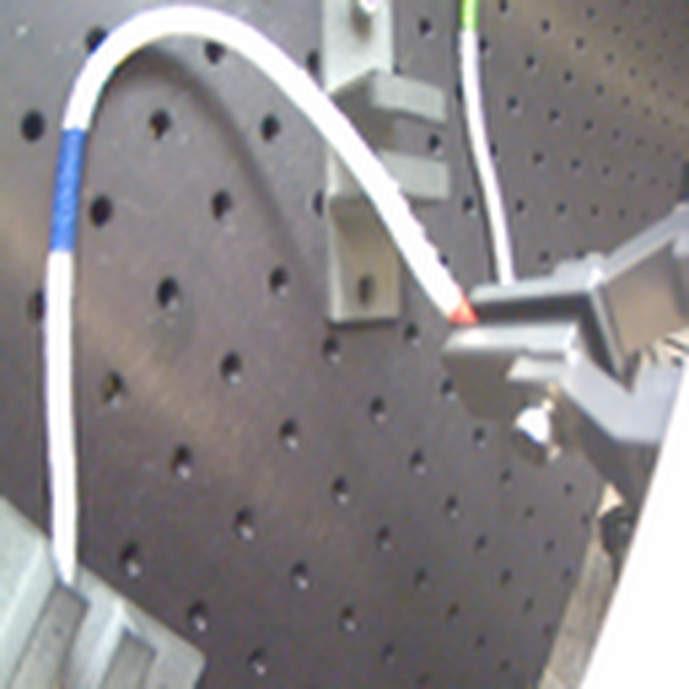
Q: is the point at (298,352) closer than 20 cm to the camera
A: Yes.
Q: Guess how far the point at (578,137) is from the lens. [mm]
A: Roughly 263 mm.
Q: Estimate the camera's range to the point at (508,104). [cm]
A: Roughly 23.5 cm.
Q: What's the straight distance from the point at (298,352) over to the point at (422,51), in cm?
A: Roughly 9.7 cm.
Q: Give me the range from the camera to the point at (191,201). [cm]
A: Roughly 14.6 cm.
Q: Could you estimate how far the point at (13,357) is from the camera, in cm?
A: Roughly 11.9 cm.
